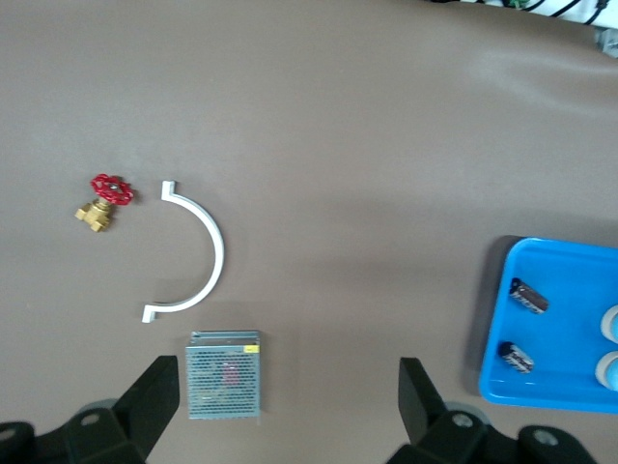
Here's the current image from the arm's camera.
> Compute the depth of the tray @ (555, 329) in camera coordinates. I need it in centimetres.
59.8
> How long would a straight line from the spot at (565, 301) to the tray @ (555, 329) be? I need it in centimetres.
4.8
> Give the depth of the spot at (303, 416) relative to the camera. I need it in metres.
0.581
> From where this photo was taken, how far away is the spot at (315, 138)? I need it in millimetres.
522
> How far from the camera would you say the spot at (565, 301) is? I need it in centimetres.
59.2
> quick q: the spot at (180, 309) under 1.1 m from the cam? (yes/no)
Yes.
